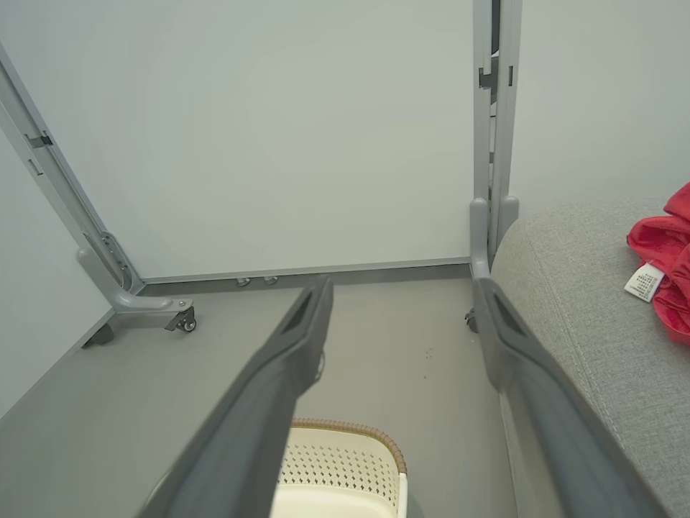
**Question:** Which is nearer to the camera, would you say: the point at <105, 319> or the point at <452, 185>? Answer in a sentence.
**Answer:** Comparing the point at <105, 319> with the point at <452, 185>, the nearer to the camera is the point at <452, 185>.

**Question:** Which is nearer to the camera, would you say: the point at <340, 65> or the point at <503, 474>? Answer in a sentence.
**Answer:** Comparing the point at <340, 65> with the point at <503, 474>, the nearer to the camera is the point at <503, 474>.

**Question:** Compute the depth of the point at <187, 421> in camera coordinates. [mm] Answer in a sentence.
**Answer:** Along the camera's viewing axis, the point at <187, 421> is 755 mm out.

**Question:** Find the depth of the point at <3, 279>. [mm] Answer in a sentence.
**Answer:** Along the camera's viewing axis, the point at <3, 279> is 774 mm out.

